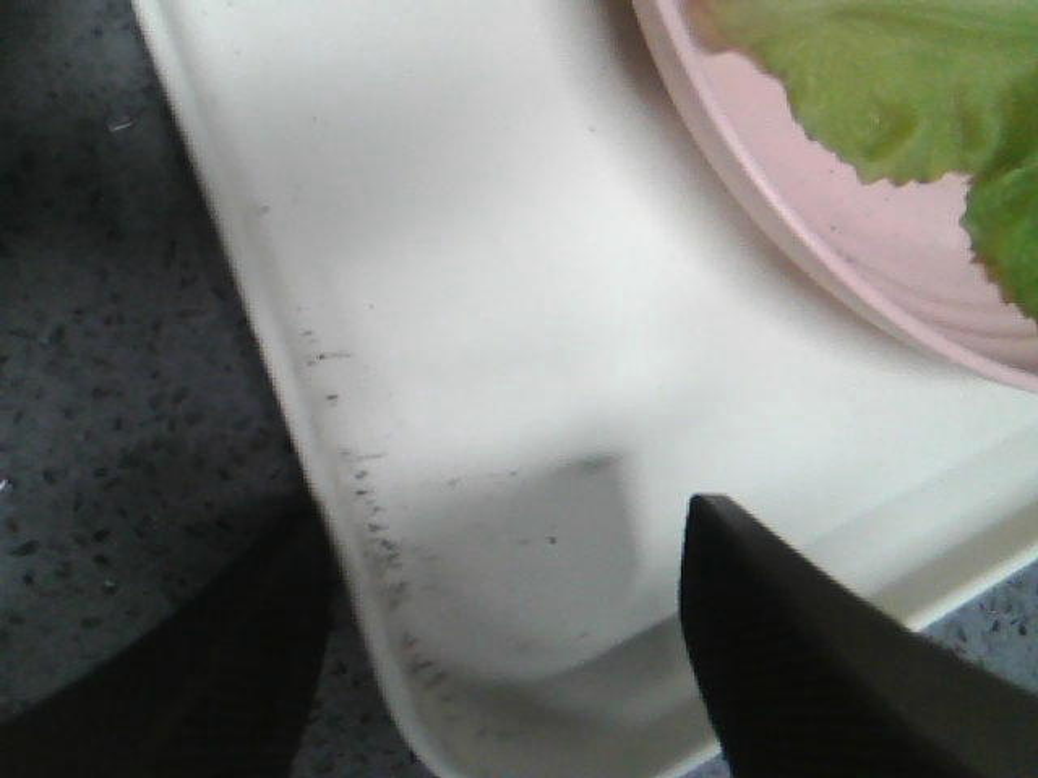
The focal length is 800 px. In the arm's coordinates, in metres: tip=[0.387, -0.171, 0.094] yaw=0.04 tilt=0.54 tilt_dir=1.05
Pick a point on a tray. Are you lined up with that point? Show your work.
Tray: at (531, 333)
Where the gripper would land: (479, 541)
Error right in the picture ≈ 0.008 m
Error up in the picture ≈ 0.035 m
Picture right, in the arm's axes = (cos(yaw), sin(yaw)) = (cos(0.04), sin(0.04)) = (0.999, 0.040)
Picture up, in the arm's axes = (-sin(yaw), cos(yaw)) = (-0.040, 0.999)
Move = error right · picture right + error up · picture up = 0.008 · (0.999, 0.040) + 0.035 · (-0.040, 0.999) = (0.007, 0.035) m
Target = tip + move = (0.387, -0.171) + (0.007, 0.035) = (0.394, -0.136) m
Length of the move = √(0.007² + 0.035²) = 0.036 m
Lined up (within 0.02 m)? 0.036 ≥ 0.02, so no
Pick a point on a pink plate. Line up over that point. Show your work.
Pink plate: at (887, 247)
Where the gripper would land: (479, 541)
Error right in the picture ≈ 0.076 m
Error up in the picture ≈ 0.053 m
Picture right, in the arm's axes = (cos(yaw), sin(yaw)) = (cos(0.04), sin(0.04)) = (0.999, 0.040)
Picture up, in the arm's axes = (-sin(yaw), cos(yaw)) = (-0.040, 0.999)
Move = error right · picture right + error up · picture up = 0.076 · (0.999, 0.040) + 0.053 · (-0.040, 0.999) = (0.074, 0.056) m
Target = tip + move = (0.387, -0.171) + (0.074, 0.056) = (0.461, -0.115) m
Length of the move = √(0.074² + 0.056²) = 0.093 m
Lined up to begin with (within 0.02 m)? 0.093 ≥ 0.02, so no
